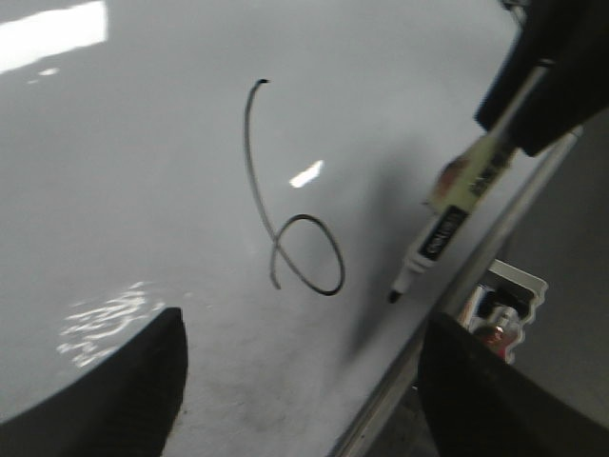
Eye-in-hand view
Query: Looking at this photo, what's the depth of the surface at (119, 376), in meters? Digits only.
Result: 0.080
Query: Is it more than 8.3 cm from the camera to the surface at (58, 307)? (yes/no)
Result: Yes
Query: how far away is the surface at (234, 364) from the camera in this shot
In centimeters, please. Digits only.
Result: 23.9
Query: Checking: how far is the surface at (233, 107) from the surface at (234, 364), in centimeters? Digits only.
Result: 14.4
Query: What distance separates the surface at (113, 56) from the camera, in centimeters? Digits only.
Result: 24.0
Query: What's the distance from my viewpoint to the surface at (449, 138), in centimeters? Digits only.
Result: 41.4
